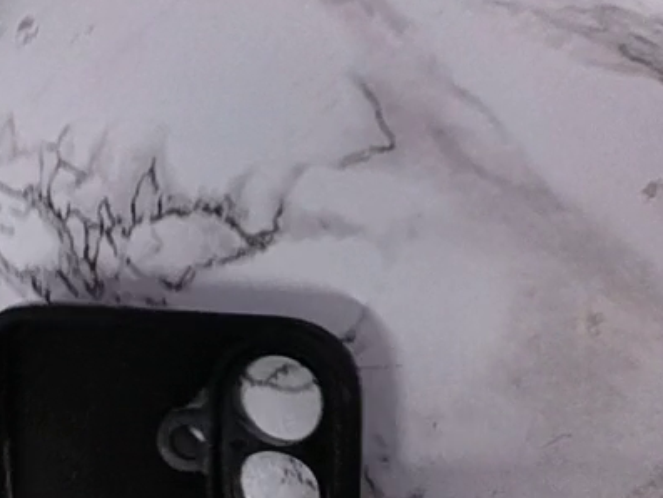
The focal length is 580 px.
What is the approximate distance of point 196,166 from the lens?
110mm

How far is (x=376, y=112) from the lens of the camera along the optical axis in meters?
0.105

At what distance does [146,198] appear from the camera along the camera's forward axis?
11.0 centimetres

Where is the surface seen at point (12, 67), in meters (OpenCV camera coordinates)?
(-0.077, -0.043, 0.120)

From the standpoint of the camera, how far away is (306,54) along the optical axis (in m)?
0.109

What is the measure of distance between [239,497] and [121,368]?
0.033 m

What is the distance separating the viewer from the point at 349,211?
4.11 inches

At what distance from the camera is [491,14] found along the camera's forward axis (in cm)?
10.4

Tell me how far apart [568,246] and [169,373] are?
77mm

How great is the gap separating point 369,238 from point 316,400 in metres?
0.030

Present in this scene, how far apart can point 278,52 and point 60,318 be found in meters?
0.069

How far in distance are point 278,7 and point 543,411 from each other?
9.4 centimetres

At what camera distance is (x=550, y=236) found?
0.099 meters

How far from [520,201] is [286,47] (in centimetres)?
5.4

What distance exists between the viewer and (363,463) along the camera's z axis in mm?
99

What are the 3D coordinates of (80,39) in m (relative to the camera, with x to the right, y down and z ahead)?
(-0.057, -0.048, 0.117)

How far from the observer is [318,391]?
100 millimetres

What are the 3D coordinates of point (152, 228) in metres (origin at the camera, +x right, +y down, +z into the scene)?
(-0.035, -0.004, 0.110)
